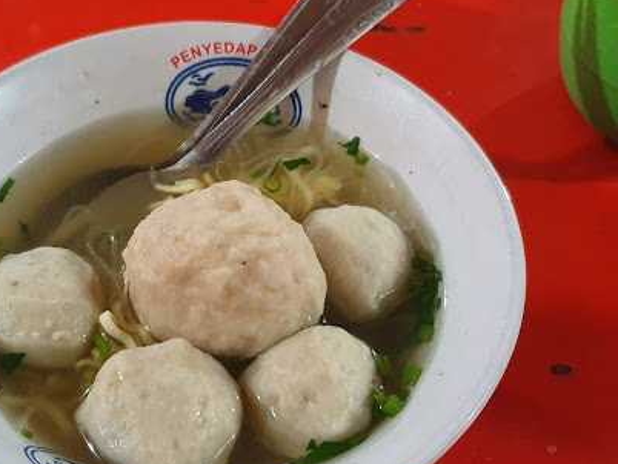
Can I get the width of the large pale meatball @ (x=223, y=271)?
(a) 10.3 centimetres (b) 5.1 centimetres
b
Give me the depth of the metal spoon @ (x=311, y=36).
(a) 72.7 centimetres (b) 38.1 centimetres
b
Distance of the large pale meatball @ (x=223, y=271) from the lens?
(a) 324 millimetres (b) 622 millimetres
a
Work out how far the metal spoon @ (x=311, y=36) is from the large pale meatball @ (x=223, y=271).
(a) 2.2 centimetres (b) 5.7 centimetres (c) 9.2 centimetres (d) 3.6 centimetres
c
